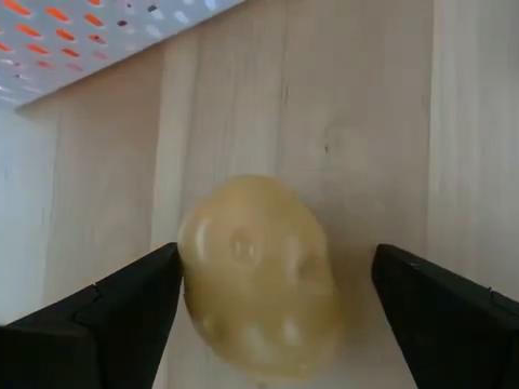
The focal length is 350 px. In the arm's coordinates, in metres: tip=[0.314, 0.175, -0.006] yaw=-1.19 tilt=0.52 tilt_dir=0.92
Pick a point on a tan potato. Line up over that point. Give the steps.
Tan potato: at (263, 275)
Where the gripper would land: (282, 259)
Offset right in the image ≈ 0.000 m
Offset up in the image ≈ -0.002 m
Image right, in the arm's axes = (cos(yaw), sin(yaw)) = (cos(-1.19), sin(-1.19)) = (0.372, -0.928)
Image up, in the arm's axes = (-sin(yaw), cos(yaw)) = (0.928, 0.372)
Move = offset right × image right + offset up × image up = 0.000 × (0.372, -0.928) + (-0.002) × (0.928, 0.372) = (-0.002, -0.001) m
Goal = tip + move = (0.314, 0.175) + (-0.002, -0.001) = (0.312, 0.174) m
Distance to move = √((-0.002)² + (-0.001)²) = 0.002 m
Lined up before the move (within 0.02 m)? 0.002 < 0.02, so yes
